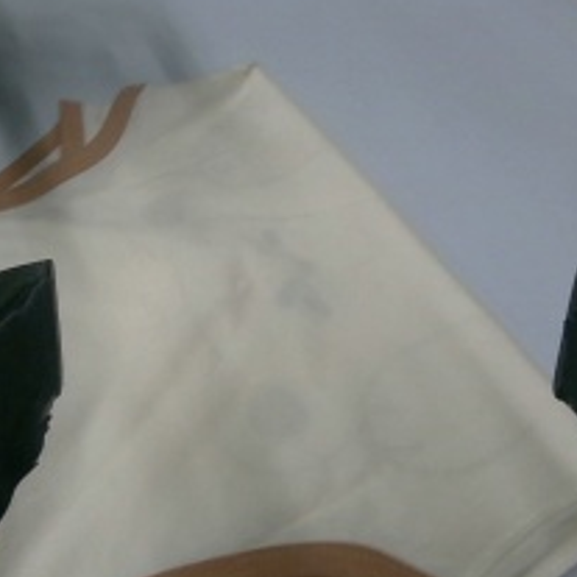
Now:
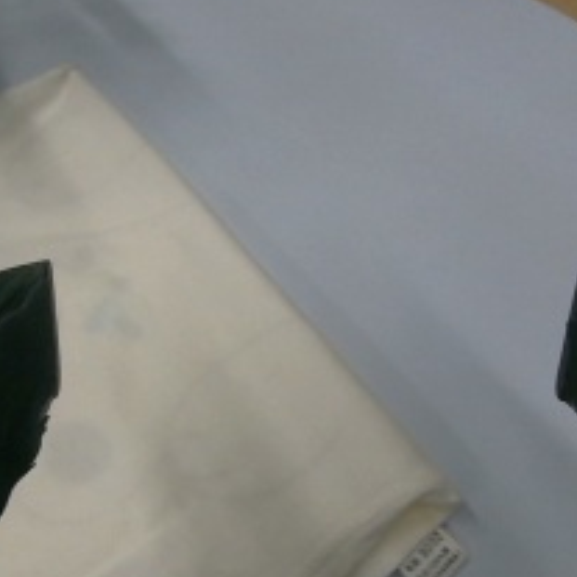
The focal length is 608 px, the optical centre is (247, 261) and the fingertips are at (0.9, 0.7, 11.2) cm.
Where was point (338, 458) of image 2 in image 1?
[528, 448]
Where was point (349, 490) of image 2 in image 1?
[538, 479]
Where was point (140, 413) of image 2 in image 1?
[334, 385]
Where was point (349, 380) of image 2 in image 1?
[536, 378]
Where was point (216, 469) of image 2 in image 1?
[411, 443]
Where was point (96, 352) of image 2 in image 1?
[288, 325]
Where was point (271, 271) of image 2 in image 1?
[453, 270]
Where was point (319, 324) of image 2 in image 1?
[503, 323]
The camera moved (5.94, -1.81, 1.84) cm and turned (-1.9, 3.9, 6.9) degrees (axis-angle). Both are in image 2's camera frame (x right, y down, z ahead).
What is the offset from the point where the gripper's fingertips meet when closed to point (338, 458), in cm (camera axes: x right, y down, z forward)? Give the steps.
Same point in image 1: (528, 448)
Lens distortion: small
Without the rotation = (528, 448) rotated by (1.9, -3.9, -6.9) degrees = (495, 390)
Disparity in x = 495 - 338 = 157 px
Pixels from centre = 495 - 247 = 248 px
Depth = (focal length * move right - pixels from centre * move ahead) / disparity = (608 * 5.94 - 248 * 1.84) / 157 = (3611.52 - 456.32) / 157 = 3155.2 / 157 = 20.1 cm
Right of the camera = (x - centre x) * depth / focal length = (338 - 247) * 20.1 / 608 = 3.0 cm
Down from the camera = (y - centre y) * depth / focal length = (458 - 261) * 20.1 / 608 = 6.5 cm
From the fingertips = (right, down, depth) - fingertips = (3.0, 6.5, 20.1) - (0.9, 0.7, 11.2) = (2.1, 5.8, 8.9) cm
Between the fingers? no
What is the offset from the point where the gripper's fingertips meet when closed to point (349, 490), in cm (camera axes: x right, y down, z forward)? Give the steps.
Same point in image 1: (538, 479)
Lens distortion: small
Without the rotation = (538, 479) rotated by (1.9, -3.9, -6.9) degrees = (508, 418)
Disparity in x = 508 - 349 = 159 px
Pixels from centre = 508 - 247 = 261 px
Depth = (focal length * move right - pixels from centre * move ahead) / disparity = (608 * 5.94 - 261 * 1.84) / 159 = (3611.52 - 480.24) / 159 = 3131.28 / 159 = 19.7 cm
Right of the camera = (x - centre x) * depth / focal length = (349 - 247) * 19.7 / 608 = 3.3 cm
Down from the camera = (y - centre y) * depth / focal length = (490 - 261) * 19.7 / 608 = 7.4 cm
From the fingertips = (right, down, depth) - fingertips = (3.3, 7.4, 19.7) - (0.9, 0.7, 11.2) = (2.4, 6.7, 8.5) cm
Between the fingers? no
